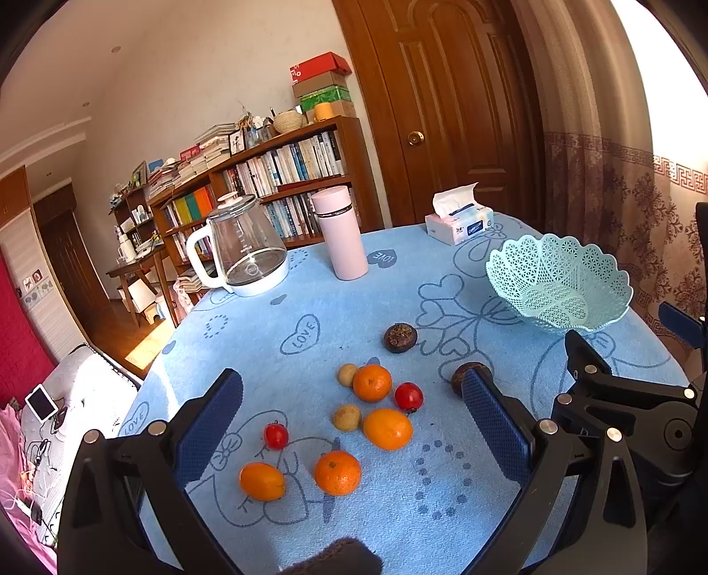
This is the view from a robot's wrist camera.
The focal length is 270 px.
Depth ordering question: the surface at (381, 458) in front of the bookshelf at (265, 176) relative to the camera? yes
Is there a tissue box in view? yes
Checking: how far is the blue tablecloth at (275, 327) from my camera right now, in centimetres? about 41.9 centimetres
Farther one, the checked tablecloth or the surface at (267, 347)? not visible
If you stretched a string from the pink flask at (340, 239) straight to the surface at (567, 161), how long would it be, in centimetres? about 86.7 centimetres
Give the depth of the surface at (146, 392) relative to the camera. (Unit: centimetres) about 33.0 centimetres
